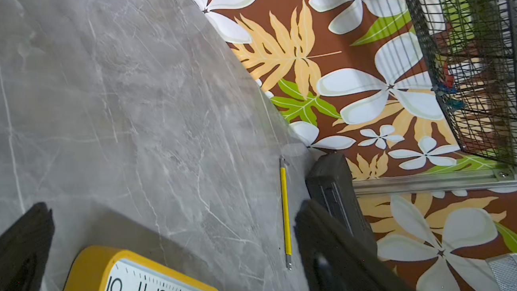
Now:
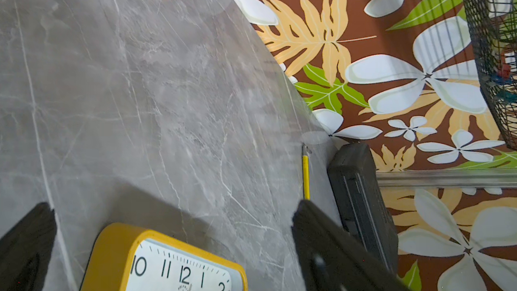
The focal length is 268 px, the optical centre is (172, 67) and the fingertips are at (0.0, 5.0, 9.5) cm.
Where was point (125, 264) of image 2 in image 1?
[100, 284]
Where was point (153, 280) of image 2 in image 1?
out of view
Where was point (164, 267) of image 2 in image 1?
[140, 289]
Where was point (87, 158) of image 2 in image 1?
[63, 179]
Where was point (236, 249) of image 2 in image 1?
[214, 263]
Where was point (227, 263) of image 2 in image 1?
[204, 287]
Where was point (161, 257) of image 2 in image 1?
[137, 279]
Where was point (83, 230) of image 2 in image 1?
[60, 251]
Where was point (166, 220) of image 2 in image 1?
[142, 242]
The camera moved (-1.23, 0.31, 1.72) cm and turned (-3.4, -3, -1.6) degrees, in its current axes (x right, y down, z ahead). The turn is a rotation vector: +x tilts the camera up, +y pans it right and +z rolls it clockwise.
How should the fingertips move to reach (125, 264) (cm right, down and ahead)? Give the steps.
In image 1: (100, 284)
Lens distortion: small
With the camera's turn undone = (100, 284) rotated by (3.4, 3, 1.6) degrees = (112, 255)
Parallax in x = 112 − 125 = -13 px
Pixels from centre = 112 − 172 = -60 px
Depth = (focal length × move right − pixels from centre × move ahead) ÷ parallax = (268 × (-1.23) − (-60) × 1.72) ÷ (-13) = (-329.64 − (-103.2)) ÷ (-13) = -226.44 ÷ (-13) = 17.4 cm
Right of the camera ≈ -3.1 cm
Down from the camera ≈ 12.0 cm
From the fingertips = (right, down, depth) − fingertips = (-3.1, 12.0, 17.4) − (0.0, 5.0, 9.5) = (-3.1, 7.0, 7.9) cm
Between the fingers? no
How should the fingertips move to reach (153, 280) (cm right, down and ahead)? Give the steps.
In image 1: out of view, so can't triangulate
Estimated depth ≈ 19.3 cm
Right of the camera ≈ -1.4 cm
Down from the camera ≈ 14.4 cm
From the fingertips = (right, down, depth) − fingertips = (-1.4, 14.4, 19.3) − (0.0, 5.0, 9.5) = (-1.4, 9.4, 9.8) cm
Between the fingers? no
